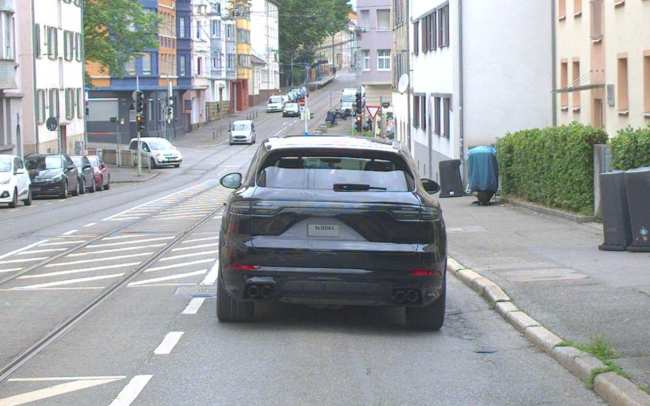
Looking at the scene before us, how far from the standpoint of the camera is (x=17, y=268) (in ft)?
68.3

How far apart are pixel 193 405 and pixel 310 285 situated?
3550 mm

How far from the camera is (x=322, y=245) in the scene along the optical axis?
43.5 ft

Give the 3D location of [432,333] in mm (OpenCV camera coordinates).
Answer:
(905, 1096, 14025)

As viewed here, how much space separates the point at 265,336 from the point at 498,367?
229cm

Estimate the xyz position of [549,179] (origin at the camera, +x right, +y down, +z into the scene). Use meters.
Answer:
(4.74, -0.50, 34.91)

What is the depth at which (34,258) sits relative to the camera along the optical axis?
22.6 meters

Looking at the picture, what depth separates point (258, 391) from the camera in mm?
10316

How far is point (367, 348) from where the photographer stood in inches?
508

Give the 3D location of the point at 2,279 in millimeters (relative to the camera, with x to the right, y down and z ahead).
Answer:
(-3738, 882, 19248)

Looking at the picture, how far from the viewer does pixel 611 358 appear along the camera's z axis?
438 inches

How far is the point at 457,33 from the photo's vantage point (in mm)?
53356

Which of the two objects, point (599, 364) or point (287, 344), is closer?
point (599, 364)

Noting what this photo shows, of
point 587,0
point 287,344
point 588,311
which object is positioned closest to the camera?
point 287,344

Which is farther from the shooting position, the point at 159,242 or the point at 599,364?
the point at 159,242

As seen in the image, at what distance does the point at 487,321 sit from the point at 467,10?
35.7 metres

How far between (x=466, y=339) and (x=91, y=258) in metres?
9.70

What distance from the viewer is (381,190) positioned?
13.3 meters

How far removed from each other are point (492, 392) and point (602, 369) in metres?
0.81

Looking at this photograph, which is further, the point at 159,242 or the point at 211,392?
the point at 159,242

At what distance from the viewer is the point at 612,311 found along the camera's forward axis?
14217 millimetres

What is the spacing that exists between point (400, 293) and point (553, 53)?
3759 centimetres

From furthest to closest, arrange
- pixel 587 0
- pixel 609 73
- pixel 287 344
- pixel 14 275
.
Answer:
pixel 587 0 > pixel 609 73 > pixel 14 275 > pixel 287 344
